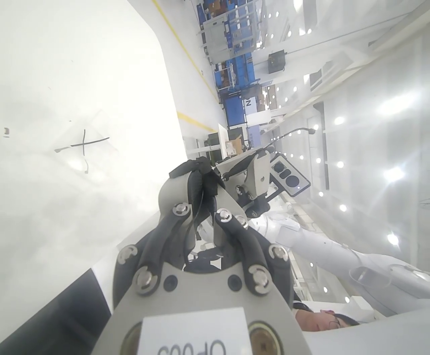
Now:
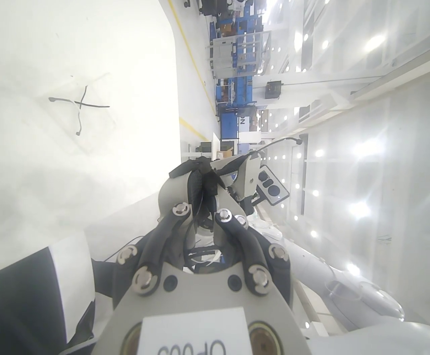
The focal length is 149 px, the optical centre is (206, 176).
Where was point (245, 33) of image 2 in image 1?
[236, 7]
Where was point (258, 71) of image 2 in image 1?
[257, 44]
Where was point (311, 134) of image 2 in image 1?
[327, 102]
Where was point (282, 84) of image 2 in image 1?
[285, 53]
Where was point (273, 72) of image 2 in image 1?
[273, 42]
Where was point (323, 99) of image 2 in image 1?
[335, 58]
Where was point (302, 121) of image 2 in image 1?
[314, 89]
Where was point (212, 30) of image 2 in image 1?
[200, 13]
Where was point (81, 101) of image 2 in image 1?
[83, 142]
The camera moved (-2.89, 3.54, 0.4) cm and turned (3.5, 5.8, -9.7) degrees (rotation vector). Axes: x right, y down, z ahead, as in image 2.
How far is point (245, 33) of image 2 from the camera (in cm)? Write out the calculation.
Same point in image 1: (236, 7)
Lens distortion: small
Corrected for the turn = (236, 7) rotated by (-3.5, -5.8, 9.7) degrees = (244, 35)
Disparity in y = 35 - 33 = 2 px, too small to triangulate
Depth by eye ~ 449.8 cm
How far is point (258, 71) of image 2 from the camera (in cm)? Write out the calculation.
Same point in image 1: (257, 44)
Lens distortion: small
Corrected for the turn = (257, 44) rotated by (-3.5, -5.8, 9.7) degrees = (258, 72)
Disparity in y = 72 - 71 = 1 px, too small to triangulate
Depth by eye ~ 520.6 cm
